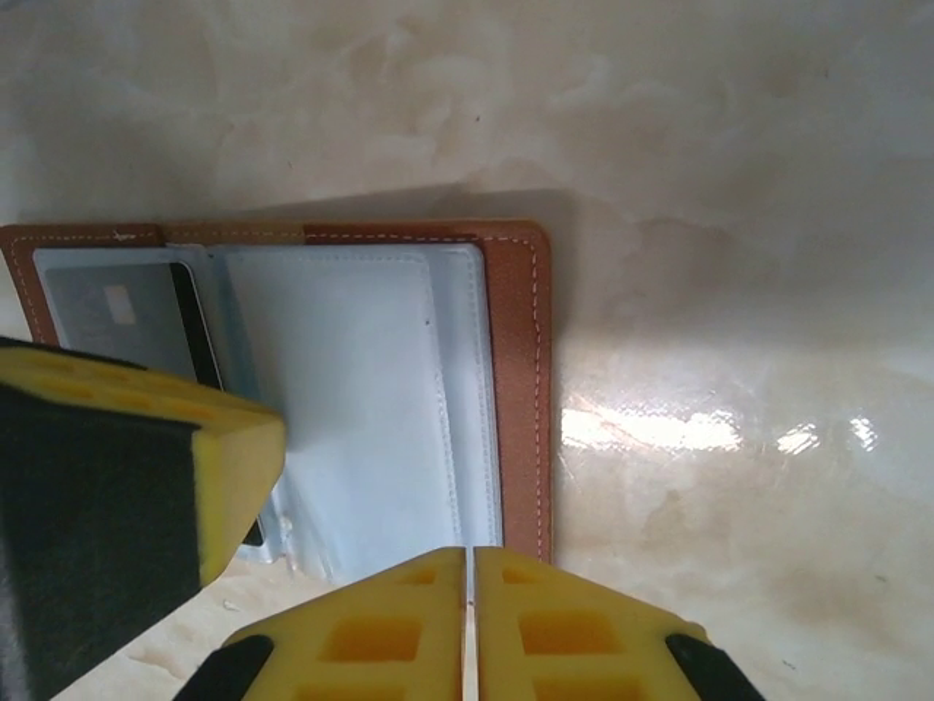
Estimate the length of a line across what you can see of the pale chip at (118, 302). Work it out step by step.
Real span ~ 1.1 cm
Edges: (113, 285), (126, 325)
Span in the image = sqrt((126 - 113)**2 + (325 - 285)**2) = 42 px
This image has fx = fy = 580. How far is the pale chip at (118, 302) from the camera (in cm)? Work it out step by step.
Depth = focal length * real span / span in the image = 580 * 1.1 / 42 = 15.2 cm
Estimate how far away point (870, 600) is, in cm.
13.2
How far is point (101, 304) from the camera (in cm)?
15.6
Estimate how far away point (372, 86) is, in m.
0.122
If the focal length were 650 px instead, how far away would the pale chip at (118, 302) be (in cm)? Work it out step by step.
Depth = focal length * real span / span in the image = 650 * 1.1 / 42 = 17.0 cm
